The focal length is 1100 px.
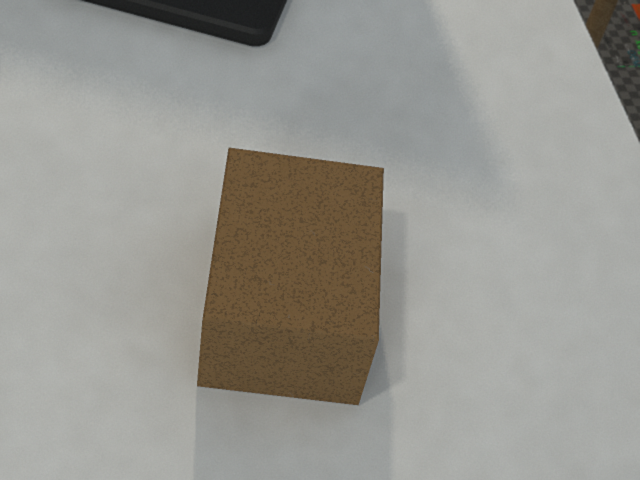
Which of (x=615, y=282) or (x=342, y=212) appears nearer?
(x=342, y=212)

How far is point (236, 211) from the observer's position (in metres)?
0.433

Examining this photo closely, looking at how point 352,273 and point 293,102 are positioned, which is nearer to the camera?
point 352,273

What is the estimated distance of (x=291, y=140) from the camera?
20.79 inches

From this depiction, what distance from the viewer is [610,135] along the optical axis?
1.835 feet

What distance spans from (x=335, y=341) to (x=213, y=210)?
115 mm

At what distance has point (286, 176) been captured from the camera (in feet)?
1.468

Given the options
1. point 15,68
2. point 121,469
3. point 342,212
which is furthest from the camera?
point 15,68

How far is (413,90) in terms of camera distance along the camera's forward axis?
0.561 metres

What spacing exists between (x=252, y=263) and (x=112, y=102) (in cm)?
15.2

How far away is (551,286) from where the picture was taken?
493 millimetres

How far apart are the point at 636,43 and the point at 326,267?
62.74 inches

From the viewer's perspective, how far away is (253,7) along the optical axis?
0.566 m

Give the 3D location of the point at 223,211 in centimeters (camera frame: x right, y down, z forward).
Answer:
(-3.8, -1.1, 43.2)

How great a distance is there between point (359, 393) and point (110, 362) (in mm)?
100

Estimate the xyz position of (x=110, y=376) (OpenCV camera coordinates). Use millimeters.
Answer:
(-83, 54, 436)

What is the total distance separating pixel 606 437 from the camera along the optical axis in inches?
17.65
